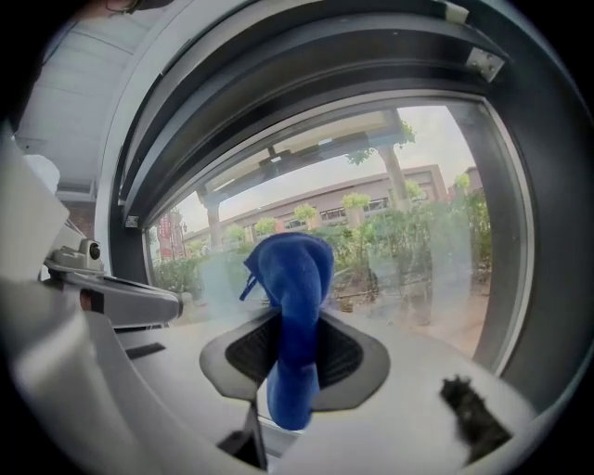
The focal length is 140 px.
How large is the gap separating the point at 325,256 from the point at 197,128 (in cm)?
21.2

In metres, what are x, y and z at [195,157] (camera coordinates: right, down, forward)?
(-0.160, -0.125, 0.169)

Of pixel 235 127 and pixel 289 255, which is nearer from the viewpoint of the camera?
pixel 289 255

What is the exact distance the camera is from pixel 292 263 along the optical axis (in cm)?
9.4

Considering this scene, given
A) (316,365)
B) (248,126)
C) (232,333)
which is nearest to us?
(232,333)

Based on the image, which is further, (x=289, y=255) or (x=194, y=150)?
(x=194, y=150)

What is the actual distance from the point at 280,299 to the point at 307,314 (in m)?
0.022

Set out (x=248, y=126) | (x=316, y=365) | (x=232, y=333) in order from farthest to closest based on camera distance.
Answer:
(x=248, y=126) > (x=316, y=365) > (x=232, y=333)

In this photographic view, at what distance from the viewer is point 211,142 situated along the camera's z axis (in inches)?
6.05

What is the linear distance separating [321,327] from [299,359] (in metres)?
0.030

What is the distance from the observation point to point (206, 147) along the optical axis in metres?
0.159

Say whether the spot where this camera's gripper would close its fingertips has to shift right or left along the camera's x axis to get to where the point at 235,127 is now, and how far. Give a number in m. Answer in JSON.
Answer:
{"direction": "left", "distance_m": 0.074}

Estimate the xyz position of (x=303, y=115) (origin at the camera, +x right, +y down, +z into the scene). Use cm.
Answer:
(0.5, -14.7, 13.6)

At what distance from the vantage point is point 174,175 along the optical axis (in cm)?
18.9

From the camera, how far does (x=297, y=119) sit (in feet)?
0.461

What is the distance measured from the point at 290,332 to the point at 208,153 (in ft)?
0.784

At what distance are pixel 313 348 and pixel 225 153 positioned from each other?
250 millimetres

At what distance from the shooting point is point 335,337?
0.219 ft

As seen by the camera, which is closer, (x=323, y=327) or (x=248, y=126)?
(x=323, y=327)

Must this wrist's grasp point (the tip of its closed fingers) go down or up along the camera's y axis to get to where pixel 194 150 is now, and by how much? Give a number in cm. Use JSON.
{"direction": "up", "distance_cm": 18.5}

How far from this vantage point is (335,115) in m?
0.138

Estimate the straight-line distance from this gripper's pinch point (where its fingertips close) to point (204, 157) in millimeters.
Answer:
229

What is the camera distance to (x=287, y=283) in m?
0.090

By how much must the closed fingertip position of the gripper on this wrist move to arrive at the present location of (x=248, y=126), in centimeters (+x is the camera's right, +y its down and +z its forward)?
(-5.6, -19.0, 3.3)

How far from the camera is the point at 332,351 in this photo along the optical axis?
68mm

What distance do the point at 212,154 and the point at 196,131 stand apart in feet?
0.137

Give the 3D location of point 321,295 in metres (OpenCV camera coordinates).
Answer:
(0.015, 0.038, 0.088)
